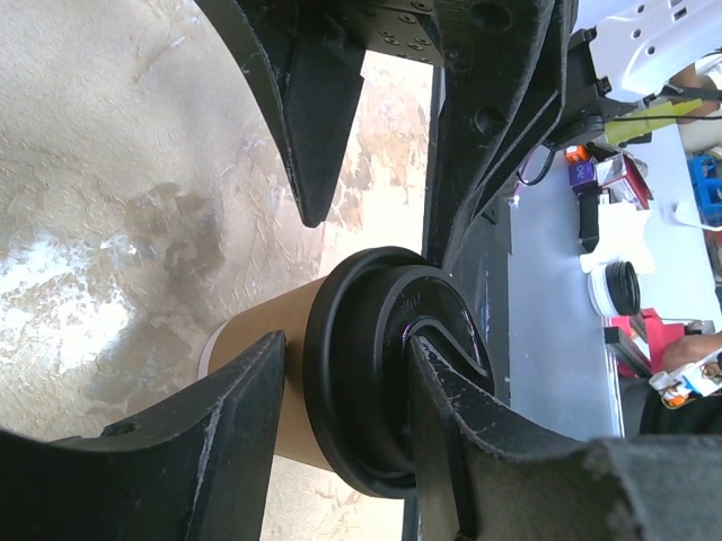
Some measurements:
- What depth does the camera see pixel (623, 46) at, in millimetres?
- About 350 millimetres.
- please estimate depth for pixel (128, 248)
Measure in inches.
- That's 7.3 inches.
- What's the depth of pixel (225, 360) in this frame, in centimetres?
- Roughly 18.2 centimetres from the viewpoint.
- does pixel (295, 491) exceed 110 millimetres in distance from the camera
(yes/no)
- Yes
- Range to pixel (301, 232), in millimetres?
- 266 millimetres.
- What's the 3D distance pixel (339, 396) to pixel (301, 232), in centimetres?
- roughly 15.4 centimetres
